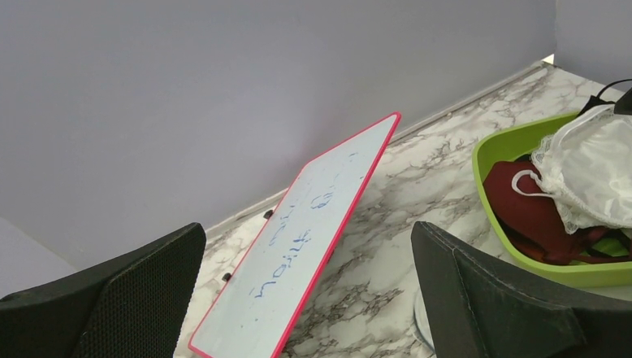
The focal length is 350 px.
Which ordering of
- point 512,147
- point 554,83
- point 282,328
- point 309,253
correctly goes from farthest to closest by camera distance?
1. point 554,83
2. point 512,147
3. point 309,253
4. point 282,328

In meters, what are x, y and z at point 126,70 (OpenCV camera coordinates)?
(-0.317, -0.181, 0.596)

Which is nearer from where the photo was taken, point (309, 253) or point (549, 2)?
point (309, 253)

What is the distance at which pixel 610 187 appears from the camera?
42.6 cm

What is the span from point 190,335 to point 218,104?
41.7 cm

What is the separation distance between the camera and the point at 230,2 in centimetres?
58.6

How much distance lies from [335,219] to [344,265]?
17.4 centimetres

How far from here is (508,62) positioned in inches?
31.53

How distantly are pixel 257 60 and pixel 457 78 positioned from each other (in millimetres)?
449

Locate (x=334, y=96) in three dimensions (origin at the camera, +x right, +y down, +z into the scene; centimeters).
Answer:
(3.8, -16.9, 72.7)

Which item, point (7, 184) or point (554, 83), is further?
point (554, 83)

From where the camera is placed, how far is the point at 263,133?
728 mm

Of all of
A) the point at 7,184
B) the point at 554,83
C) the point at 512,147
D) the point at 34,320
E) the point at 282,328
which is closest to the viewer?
the point at 34,320

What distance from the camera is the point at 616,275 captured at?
37.8 centimetres

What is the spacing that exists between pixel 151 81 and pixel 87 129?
14.5 centimetres

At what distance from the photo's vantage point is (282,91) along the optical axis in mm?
691

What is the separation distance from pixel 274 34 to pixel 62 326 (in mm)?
631

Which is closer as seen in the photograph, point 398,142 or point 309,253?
point 309,253

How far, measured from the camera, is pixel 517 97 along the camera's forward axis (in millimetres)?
748

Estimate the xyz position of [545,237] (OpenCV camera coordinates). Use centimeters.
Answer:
(29.8, 7.5, 44.4)

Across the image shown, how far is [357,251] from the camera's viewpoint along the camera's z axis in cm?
60.8

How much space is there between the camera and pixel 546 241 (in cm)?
44.5

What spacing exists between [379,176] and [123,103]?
1.629 ft
